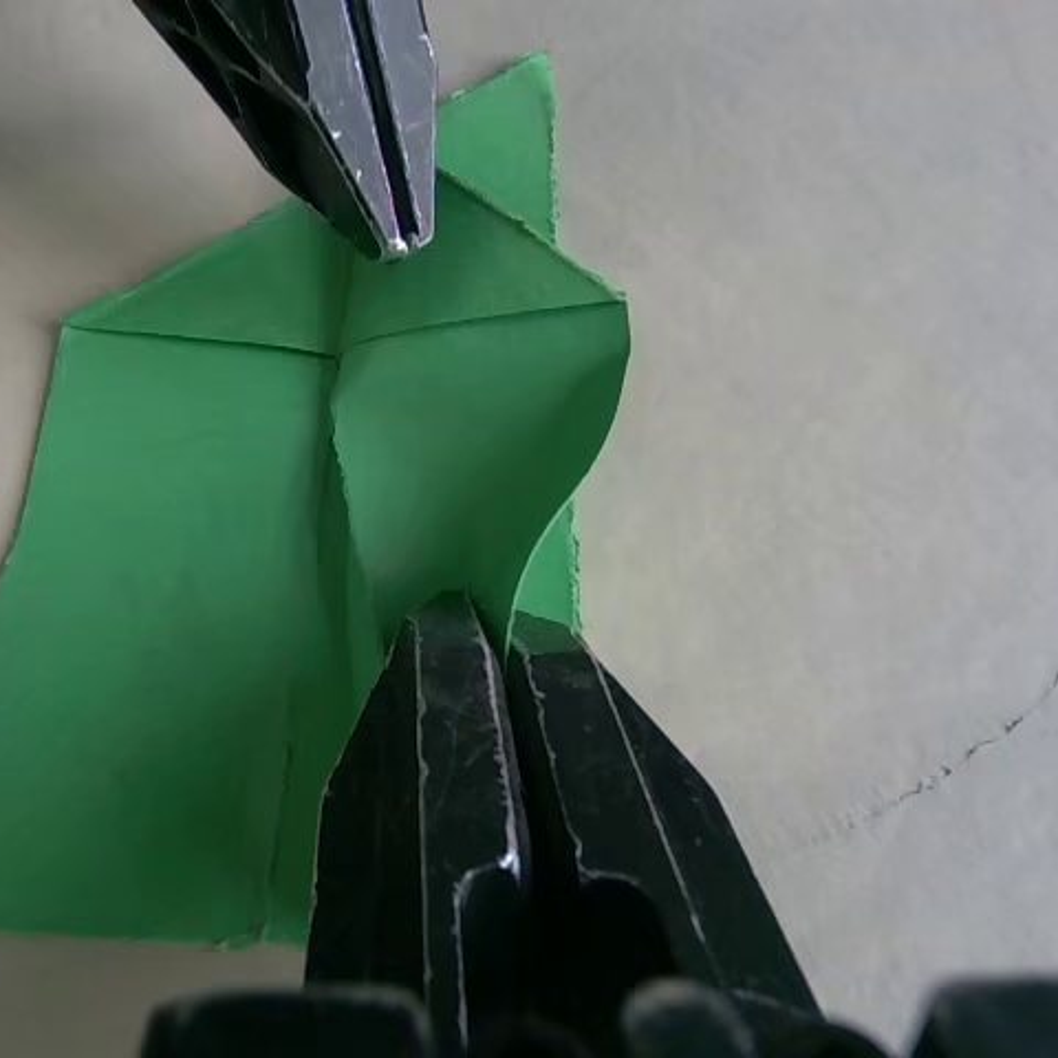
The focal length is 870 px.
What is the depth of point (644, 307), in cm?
12.7
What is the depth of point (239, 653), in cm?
10.6
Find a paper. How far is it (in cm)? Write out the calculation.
Pixel: (303, 439)
Edges: (42, 429), (576, 598)
Size in the image = sqrt((576 - 42)^2 + (598 - 429)^2) = 560 px
Actual size ≈ 7.4 cm
Depth = focal length * actual size / size in the image = 870 * 7.4 / 560 = 11.5 cm
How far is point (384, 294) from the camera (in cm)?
12.2
